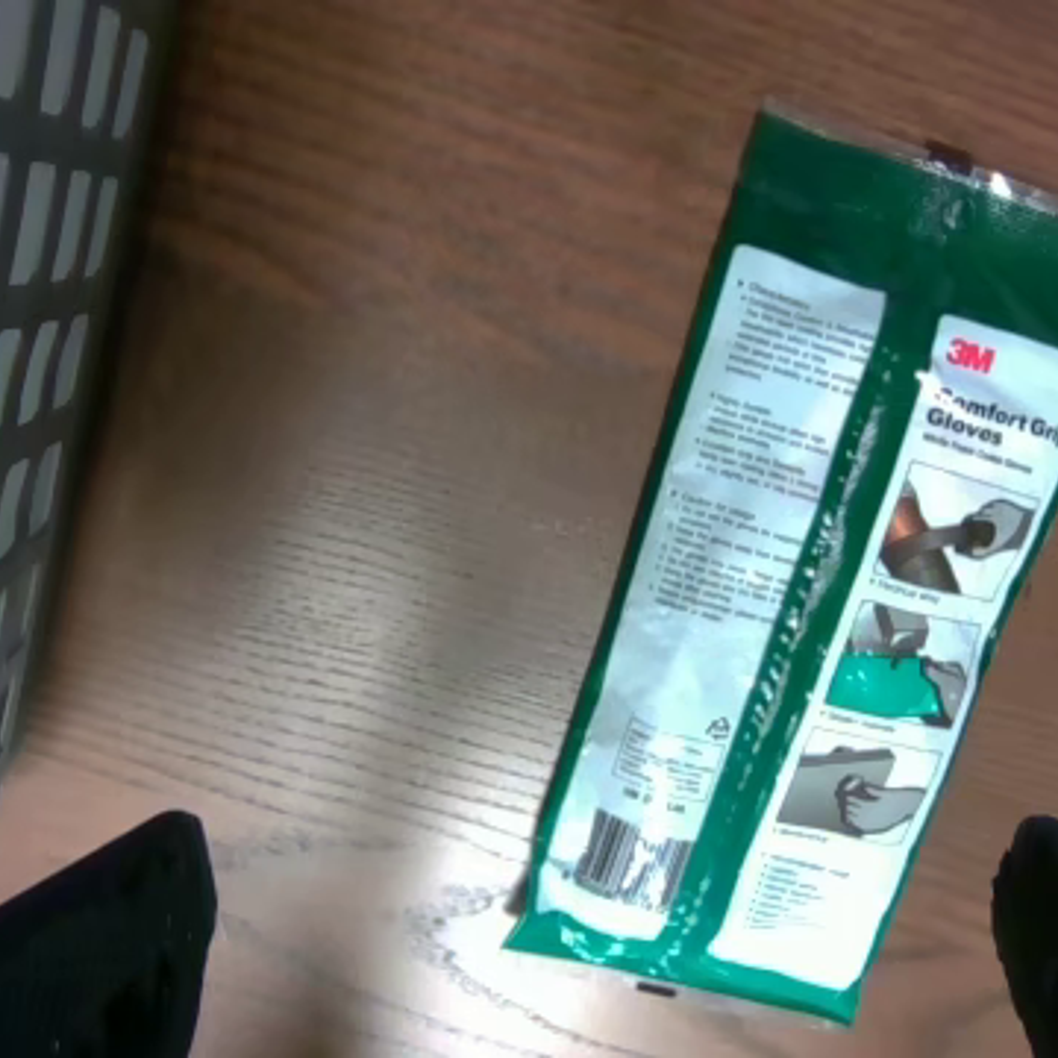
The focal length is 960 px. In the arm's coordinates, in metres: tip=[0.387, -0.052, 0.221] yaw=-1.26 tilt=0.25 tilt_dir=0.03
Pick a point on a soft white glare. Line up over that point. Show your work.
Soft white glare: pixel (433, 880)
Where the gripper would land: (544, 481)
Offset right in the picture ≈ -0.041 m
Offset up in the picture ≈ -0.152 m
Picture right, in the arm's axes = (cos(yaw), sin(yaw)) = (cos(-1.26), sin(-1.26)) = (0.306, -0.952)
Picture up, in the arm's axes = (-sin(yaw), cos(yaw)) = (0.952, 0.306)
Move = offset right × picture right + offset up × picture up = -0.041 × (0.306, -0.952) + (-0.152) × (0.952, 0.306) = (-0.157, -0.007) m
Target = tip + move = (0.387, -0.052) + (-0.157, -0.007) = (0.230, -0.059) m
Distance to move = √((-0.157)² + (-0.007)²) = 0.157 m
Lined up before moving (within 0.02 m)? 0.157 ≥ 0.02, so no
